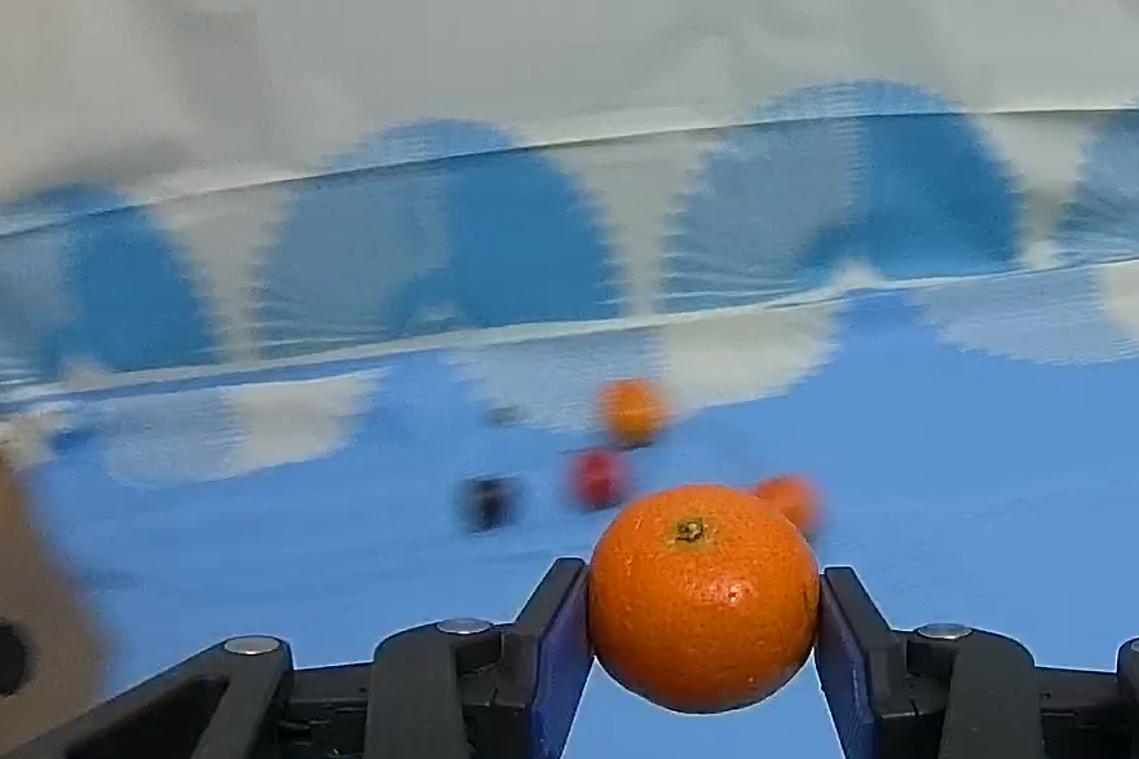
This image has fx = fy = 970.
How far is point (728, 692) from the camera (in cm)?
12.3
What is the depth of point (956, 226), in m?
0.677
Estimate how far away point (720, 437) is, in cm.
54.5
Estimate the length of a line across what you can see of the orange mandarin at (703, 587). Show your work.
Actual size ≈ 3.2 cm
Edge pixels: (703, 485), (703, 714)
Size in pixels = 714 - 485 = 229 px
